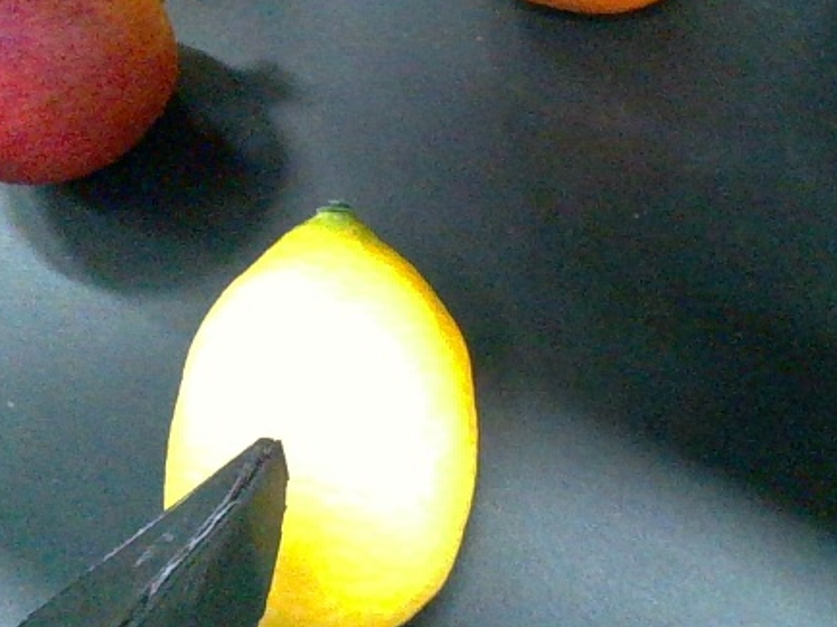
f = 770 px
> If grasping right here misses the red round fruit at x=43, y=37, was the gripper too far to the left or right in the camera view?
right
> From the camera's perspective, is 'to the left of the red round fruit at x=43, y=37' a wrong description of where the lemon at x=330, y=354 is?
yes
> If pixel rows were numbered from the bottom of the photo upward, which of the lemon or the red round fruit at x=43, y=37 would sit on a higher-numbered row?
the red round fruit
